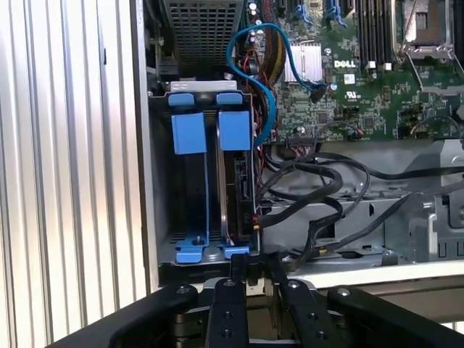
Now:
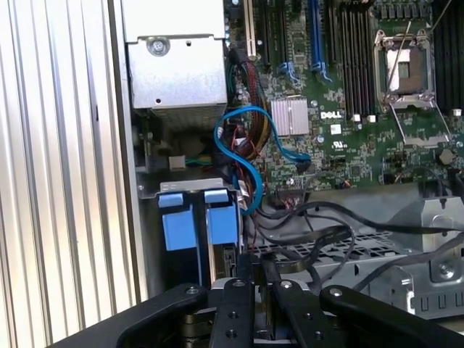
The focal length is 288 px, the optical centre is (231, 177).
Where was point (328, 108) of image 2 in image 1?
[342, 57]
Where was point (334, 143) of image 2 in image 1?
[347, 93]
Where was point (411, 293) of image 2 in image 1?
[433, 216]
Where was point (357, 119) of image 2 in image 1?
[373, 66]
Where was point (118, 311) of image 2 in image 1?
[119, 259]
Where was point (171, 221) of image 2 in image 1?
[180, 122]
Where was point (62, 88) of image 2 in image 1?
[71, 26]
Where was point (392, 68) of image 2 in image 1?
[409, 18]
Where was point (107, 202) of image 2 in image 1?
[112, 145]
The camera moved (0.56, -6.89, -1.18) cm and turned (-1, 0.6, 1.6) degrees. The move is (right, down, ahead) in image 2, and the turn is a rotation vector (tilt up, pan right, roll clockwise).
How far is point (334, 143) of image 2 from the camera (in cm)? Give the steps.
Match in image 1: (347, 93)
Lens distortion: small
Corrected for the turn = (347, 93) rotated by (1, -0.6, -1.6) degrees = (342, 85)
Parallax in y = 85 − 143 = -58 px
Pixels from centre = 85 − 177 = -92 px
Depth = (focal length × move down − pixels from centre × move ahead) ÷ parallax = (288 × (-6.89) − (-92) × (-1.18)) ÷ (-58) = (-1984.32 − 108.56) ÷ (-58) = -2092.88 ÷ (-58) = 36.1 cm
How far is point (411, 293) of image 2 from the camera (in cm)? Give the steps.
Match in image 1: (433, 216)
Lens distortion: small
Corrected for the turn = (433, 216) rotated by (1, -0.6, -1.6) degrees = (429, 205)
Parallax in y = 205 − 293 = -88 px
Pixels from centre = 205 − 177 = 28 px
Depth = (focal length × move down − pixels from centre × move ahead) ÷ parallax = (288 × (-6.89) − 28 × (-1.18)) ÷ (-88) = (-1984.32 − (-33.04)) ÷ (-88) = -1951.28 ÷ (-88) = 22.2 cm
